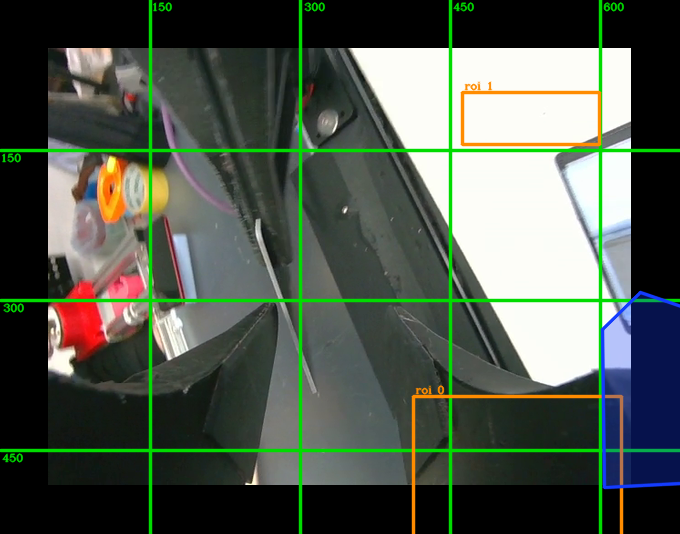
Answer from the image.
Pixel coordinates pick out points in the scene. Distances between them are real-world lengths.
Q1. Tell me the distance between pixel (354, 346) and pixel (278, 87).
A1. 35.2 centimeters

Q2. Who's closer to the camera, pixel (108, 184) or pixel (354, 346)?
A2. pixel (354, 346)

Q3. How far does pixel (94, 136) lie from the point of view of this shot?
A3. 56.0 centimeters

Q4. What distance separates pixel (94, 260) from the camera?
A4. 218.4 centimeters

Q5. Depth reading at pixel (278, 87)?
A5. 13.8 centimeters

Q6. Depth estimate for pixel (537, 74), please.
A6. 30.6 centimeters

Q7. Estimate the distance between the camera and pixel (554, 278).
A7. 31.2 centimeters

